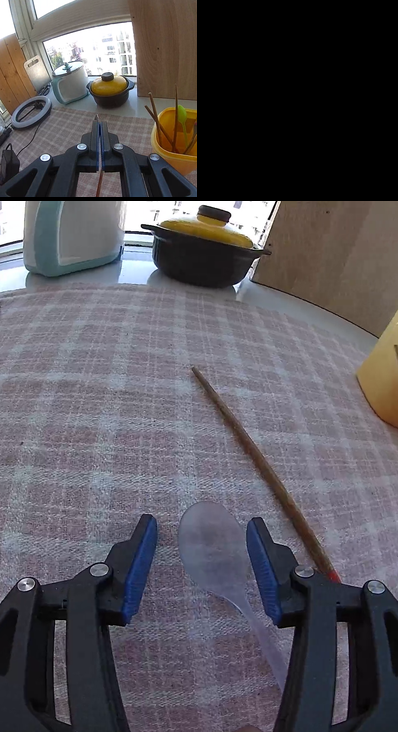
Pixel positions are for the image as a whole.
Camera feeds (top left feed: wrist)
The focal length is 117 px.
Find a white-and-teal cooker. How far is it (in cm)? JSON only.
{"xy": [71, 82], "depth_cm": 51.1}
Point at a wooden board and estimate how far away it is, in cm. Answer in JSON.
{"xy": [187, 50], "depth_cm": 31.0}
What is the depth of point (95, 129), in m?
0.10
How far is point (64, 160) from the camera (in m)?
0.06
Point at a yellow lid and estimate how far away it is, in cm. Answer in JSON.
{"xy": [109, 88], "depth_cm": 43.0}
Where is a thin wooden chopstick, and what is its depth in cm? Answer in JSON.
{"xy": [98, 188], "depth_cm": 21.7}
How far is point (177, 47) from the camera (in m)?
0.33
